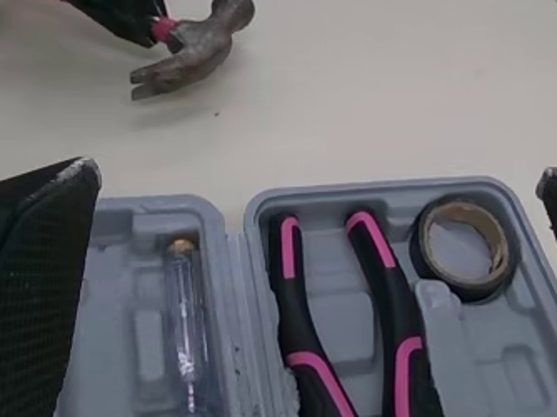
distance from camera to the tape roll: 27.2 centimetres
the tape roll span across: 4.3 centimetres
